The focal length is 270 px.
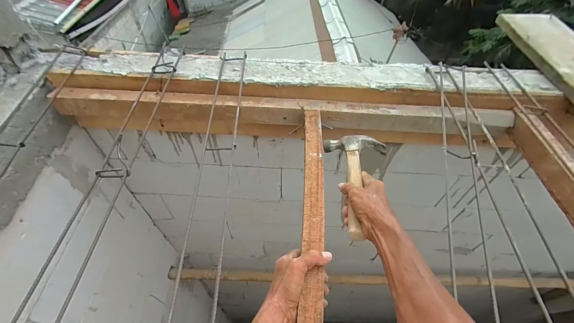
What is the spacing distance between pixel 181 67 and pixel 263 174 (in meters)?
0.438

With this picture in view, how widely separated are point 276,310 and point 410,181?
1.050 m

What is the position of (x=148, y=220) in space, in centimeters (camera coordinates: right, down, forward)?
(-62.1, 26.1, 119.6)

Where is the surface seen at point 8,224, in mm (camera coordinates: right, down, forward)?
(-602, 136, 577)

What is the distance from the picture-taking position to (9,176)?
1.893ft

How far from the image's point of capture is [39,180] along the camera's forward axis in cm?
65.5

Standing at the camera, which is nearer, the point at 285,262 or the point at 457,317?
the point at 457,317

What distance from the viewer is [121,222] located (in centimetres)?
100.2

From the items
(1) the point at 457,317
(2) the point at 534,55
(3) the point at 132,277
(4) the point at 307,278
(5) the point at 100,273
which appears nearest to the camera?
(1) the point at 457,317

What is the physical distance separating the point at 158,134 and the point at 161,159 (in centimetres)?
12.0

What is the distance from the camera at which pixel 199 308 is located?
1.953 m

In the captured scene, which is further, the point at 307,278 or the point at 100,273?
the point at 100,273

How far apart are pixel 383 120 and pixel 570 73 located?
0.480m

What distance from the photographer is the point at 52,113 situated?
0.699 m

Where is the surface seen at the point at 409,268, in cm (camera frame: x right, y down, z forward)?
(15.1, 13.1, 32.9)

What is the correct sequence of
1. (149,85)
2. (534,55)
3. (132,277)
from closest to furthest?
(149,85)
(534,55)
(132,277)

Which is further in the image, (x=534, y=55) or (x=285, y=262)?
(x=534, y=55)

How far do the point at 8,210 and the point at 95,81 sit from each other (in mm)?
341

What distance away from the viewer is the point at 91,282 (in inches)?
33.27

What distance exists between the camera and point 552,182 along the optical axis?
1.844ft

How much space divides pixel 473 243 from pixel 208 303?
1848 mm

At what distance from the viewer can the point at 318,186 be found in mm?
503

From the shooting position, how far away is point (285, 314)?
0.367 metres
